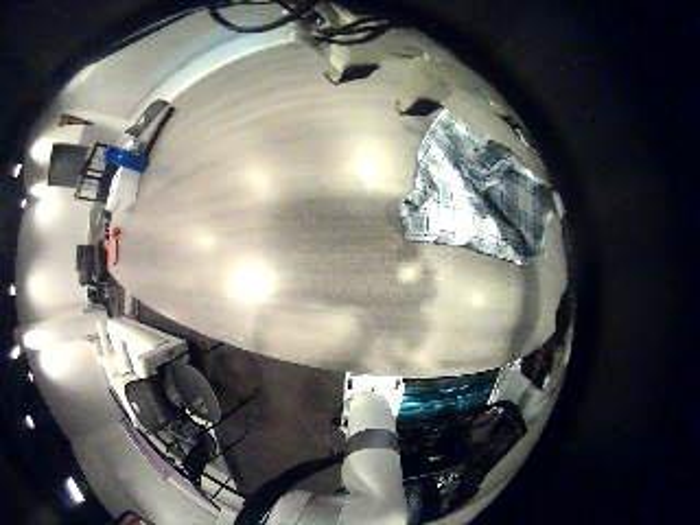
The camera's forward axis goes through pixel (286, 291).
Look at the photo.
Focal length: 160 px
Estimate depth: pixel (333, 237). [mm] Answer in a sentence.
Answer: From the viewpoint of this photo, pixel (333, 237) is 233 mm away.
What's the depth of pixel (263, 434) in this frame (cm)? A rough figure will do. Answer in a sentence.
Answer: The estimated depth of pixel (263, 434) from the camera is 130 cm.
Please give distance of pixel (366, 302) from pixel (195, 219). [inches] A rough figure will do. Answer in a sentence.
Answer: distance from pixel (366, 302) to pixel (195, 219) is roughly 15 in
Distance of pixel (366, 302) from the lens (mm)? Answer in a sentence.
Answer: The camera sees pixel (366, 302) at a depth of 224 mm.
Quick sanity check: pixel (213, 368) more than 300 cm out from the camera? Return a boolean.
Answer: False
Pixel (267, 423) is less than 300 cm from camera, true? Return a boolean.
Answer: True
